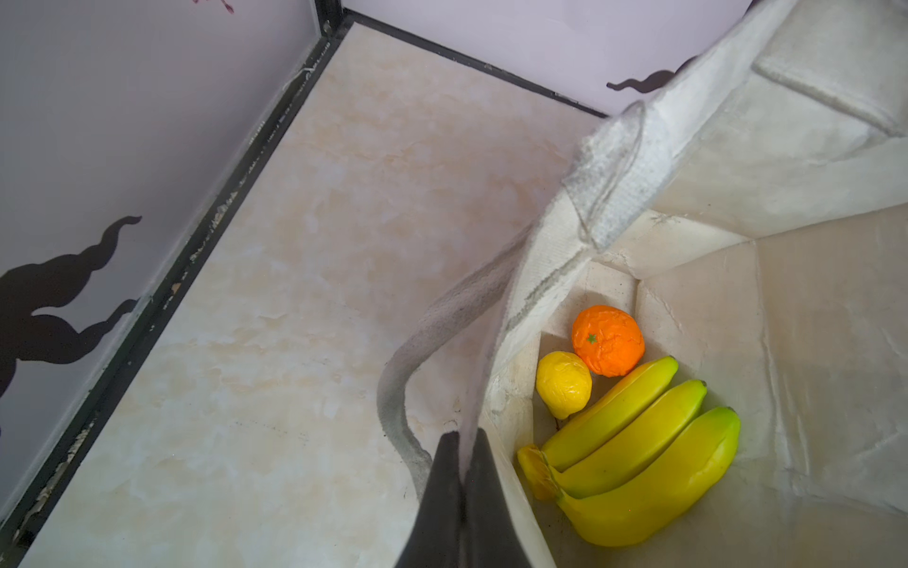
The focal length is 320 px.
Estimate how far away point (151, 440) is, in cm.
27.3
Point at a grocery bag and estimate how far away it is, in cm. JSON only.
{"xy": [723, 255], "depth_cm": 27.2}
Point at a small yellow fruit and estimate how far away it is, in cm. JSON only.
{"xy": [563, 373], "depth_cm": 30.7}
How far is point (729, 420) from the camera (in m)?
0.247
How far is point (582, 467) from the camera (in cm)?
26.9
